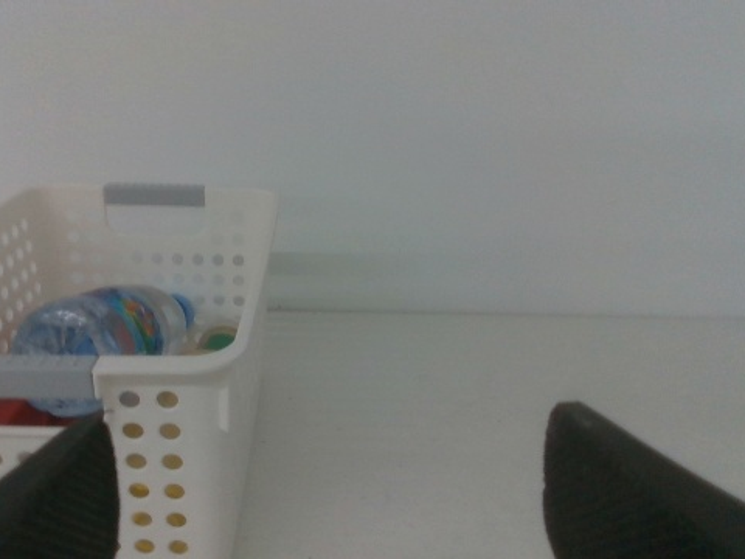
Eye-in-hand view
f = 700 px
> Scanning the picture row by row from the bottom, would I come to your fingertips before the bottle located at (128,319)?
yes
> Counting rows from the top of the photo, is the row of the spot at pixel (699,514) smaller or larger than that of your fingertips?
larger
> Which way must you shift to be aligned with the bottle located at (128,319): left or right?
left
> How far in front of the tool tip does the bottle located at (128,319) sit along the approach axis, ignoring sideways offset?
26.4 centimeters
